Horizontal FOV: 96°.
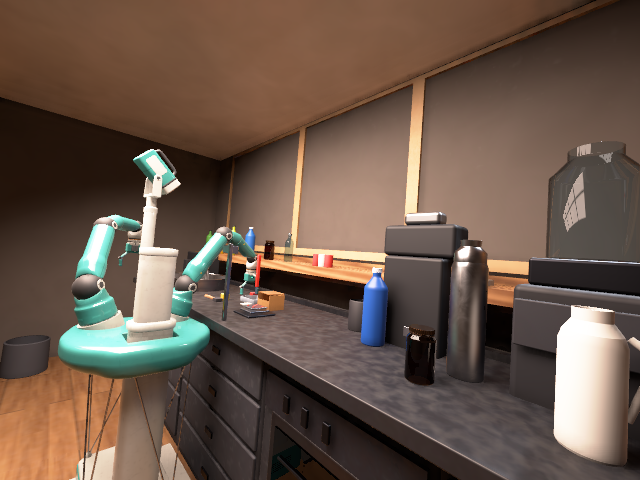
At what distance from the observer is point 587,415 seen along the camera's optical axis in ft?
1.862

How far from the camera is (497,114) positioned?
4.985ft

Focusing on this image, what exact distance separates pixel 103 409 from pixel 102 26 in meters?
2.546

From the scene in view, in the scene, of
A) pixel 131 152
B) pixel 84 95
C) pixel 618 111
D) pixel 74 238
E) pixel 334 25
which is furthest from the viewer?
pixel 131 152

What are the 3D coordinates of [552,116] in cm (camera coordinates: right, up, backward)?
(109.2, 58.0, -134.7)

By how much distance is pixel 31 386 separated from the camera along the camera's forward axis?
2.343 metres

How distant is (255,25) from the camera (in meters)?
1.570

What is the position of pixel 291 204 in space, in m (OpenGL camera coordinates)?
(-0.276, 0.344, -2.775)

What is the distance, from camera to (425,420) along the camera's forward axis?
0.658m

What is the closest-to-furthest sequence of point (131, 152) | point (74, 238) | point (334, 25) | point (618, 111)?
point (618, 111) → point (334, 25) → point (74, 238) → point (131, 152)

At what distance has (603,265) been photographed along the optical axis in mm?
731

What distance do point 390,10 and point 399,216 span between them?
3.615 feet

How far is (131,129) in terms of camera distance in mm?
3196

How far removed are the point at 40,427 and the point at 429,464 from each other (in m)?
2.488

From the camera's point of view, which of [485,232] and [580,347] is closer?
[580,347]

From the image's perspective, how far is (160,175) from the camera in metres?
1.336

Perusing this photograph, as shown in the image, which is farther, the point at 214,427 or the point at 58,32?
the point at 58,32

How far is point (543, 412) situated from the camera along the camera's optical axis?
2.422 ft

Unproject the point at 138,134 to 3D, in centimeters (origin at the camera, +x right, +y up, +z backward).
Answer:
(-210.9, 122.6, -333.1)

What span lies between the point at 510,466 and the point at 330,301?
177.7cm

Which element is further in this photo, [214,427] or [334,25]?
[334,25]

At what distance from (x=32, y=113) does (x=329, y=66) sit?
302.4 cm

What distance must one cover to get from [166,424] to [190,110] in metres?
2.537
